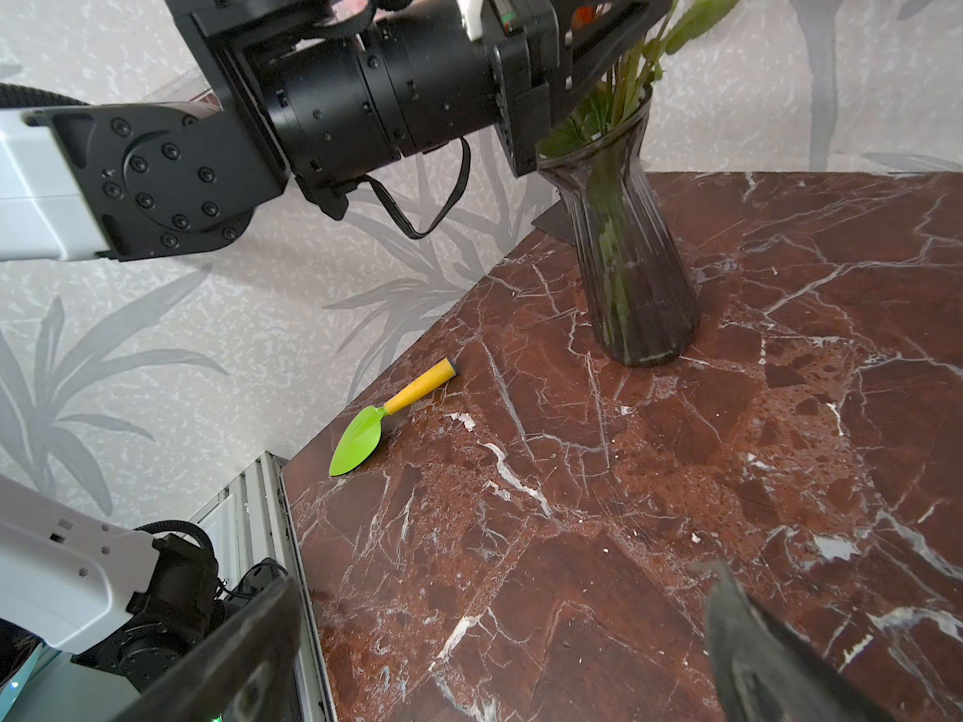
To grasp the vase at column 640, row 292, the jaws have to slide right.
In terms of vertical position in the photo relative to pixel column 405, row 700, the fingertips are further up.
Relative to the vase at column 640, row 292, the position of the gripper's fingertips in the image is lower.
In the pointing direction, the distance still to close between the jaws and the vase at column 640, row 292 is 279 millimeters.
